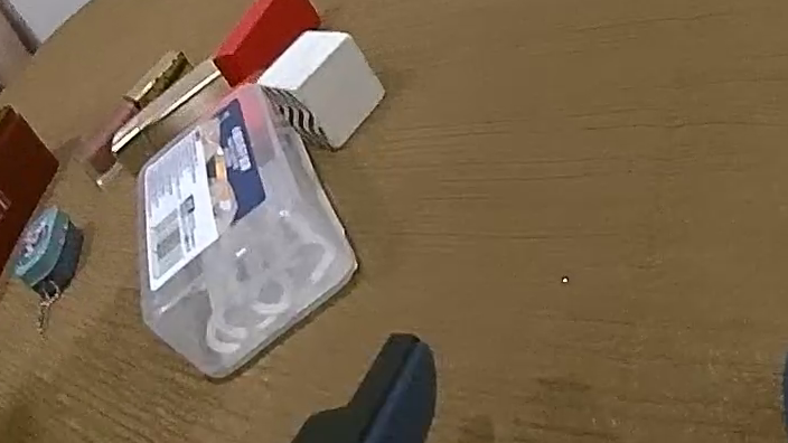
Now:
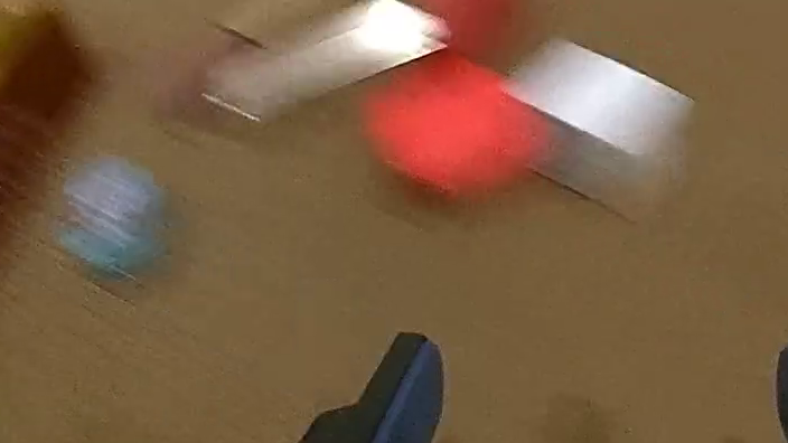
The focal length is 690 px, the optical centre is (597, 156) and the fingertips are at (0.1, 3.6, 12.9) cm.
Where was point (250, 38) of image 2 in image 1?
[141, 101]
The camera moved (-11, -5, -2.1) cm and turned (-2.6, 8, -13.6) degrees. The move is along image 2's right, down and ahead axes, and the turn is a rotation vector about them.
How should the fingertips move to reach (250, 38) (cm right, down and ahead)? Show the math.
Match in image 1: (141, 101)
Lens distortion: too large to triangulate
Depth by eye ≈ 30.5 cm
Right of the camera ≈ -17.1 cm
Down from the camera ≈ -5.8 cm
Offset = (right, down, depth) - fingertips = (-17.1, -5.8, 30.5) - (0.1, 3.6, 12.9) = (-17.2, -9.4, 17.6) cm
Between the fingers? no
